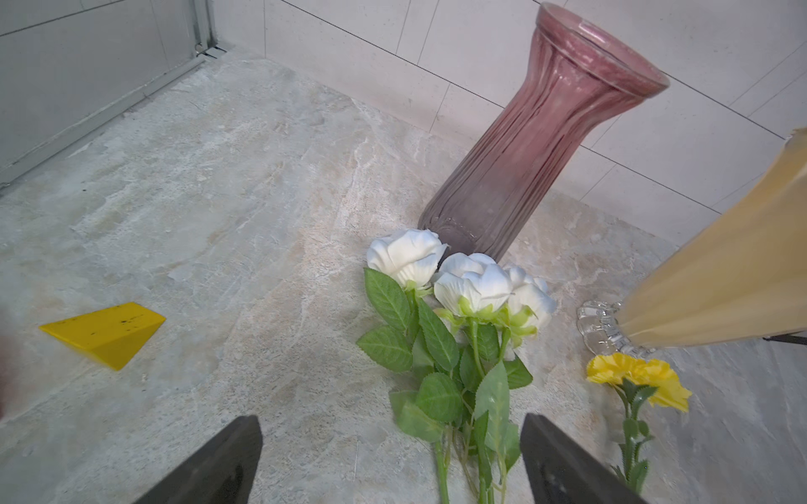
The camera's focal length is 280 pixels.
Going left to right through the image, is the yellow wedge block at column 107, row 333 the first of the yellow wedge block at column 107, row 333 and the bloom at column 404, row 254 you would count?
yes
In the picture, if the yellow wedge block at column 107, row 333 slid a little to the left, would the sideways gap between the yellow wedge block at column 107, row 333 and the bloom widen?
yes
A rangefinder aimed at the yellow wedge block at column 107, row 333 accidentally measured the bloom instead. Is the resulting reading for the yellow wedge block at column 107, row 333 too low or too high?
too high
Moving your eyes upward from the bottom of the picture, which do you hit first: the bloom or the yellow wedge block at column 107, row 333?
the yellow wedge block
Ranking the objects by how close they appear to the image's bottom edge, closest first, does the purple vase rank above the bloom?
no
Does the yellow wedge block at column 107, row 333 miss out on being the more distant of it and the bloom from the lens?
yes
